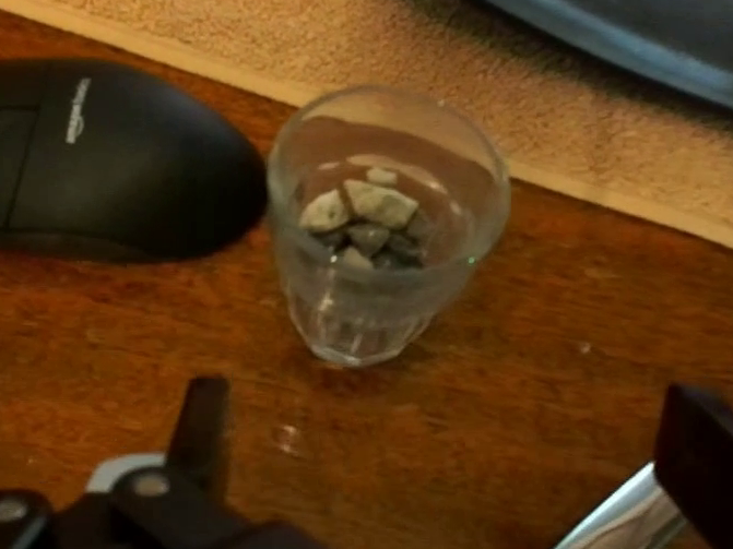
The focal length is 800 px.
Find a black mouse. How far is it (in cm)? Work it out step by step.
Pixel: (58, 157)
Opposite edges: (66, 255), (78, 60)
Apparent size = √((78 − 66)² + (255 − 60)²) = 195 px
Real size ≈ 5.5 cm
Depth = focal length × real size / apparent size = 800 × 5.5 / 195 = 22.6 cm
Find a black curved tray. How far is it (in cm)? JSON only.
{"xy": [689, 2], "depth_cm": 27.4}
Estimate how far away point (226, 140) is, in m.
0.22
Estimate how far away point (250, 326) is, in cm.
22.1
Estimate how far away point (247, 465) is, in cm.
20.3
